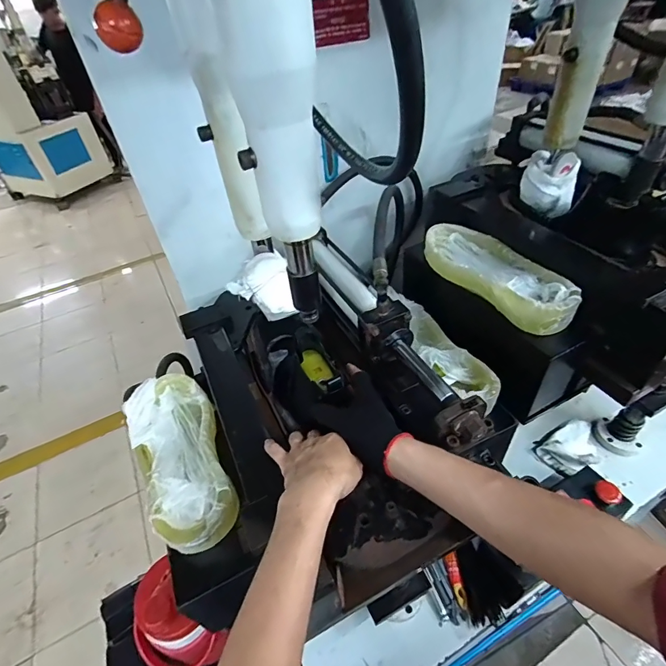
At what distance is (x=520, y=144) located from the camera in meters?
0.87

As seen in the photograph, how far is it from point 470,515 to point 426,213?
70.2 cm

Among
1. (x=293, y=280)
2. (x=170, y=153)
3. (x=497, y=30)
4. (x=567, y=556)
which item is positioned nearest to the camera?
(x=567, y=556)

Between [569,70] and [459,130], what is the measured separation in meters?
0.33

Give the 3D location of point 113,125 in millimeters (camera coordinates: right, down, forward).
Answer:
(-338, -320, 605)

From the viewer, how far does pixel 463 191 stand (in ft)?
2.62

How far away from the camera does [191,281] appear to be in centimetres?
80.3

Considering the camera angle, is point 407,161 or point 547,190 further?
point 547,190

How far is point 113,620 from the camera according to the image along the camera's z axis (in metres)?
0.82

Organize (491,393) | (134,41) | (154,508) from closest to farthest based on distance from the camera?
(134,41), (154,508), (491,393)

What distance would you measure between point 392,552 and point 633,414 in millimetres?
610

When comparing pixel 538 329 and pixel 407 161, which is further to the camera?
pixel 538 329

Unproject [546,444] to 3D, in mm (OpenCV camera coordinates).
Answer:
(422, 220, 777)

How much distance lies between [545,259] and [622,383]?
0.711ft

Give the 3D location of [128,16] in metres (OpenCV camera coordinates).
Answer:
(-0.140, -0.217, 0.269)

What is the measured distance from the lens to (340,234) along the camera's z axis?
875mm

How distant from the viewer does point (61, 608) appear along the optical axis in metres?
1.36

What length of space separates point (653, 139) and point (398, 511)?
619 millimetres

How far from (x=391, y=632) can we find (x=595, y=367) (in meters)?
0.51

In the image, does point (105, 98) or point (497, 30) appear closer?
point (105, 98)

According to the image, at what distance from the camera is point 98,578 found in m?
1.43

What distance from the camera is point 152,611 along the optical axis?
602mm

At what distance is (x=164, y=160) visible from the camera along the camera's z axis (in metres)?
0.66
